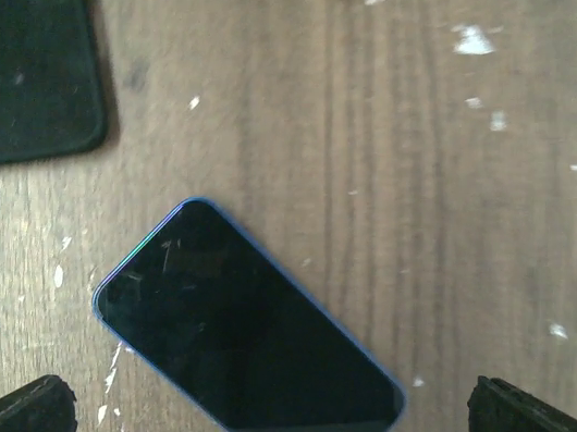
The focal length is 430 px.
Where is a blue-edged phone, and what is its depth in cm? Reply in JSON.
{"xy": [219, 319], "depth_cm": 19.0}
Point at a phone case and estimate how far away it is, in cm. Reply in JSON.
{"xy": [11, 88], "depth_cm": 17.8}
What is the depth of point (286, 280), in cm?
19.5
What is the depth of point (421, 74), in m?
0.213
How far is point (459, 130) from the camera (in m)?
0.217
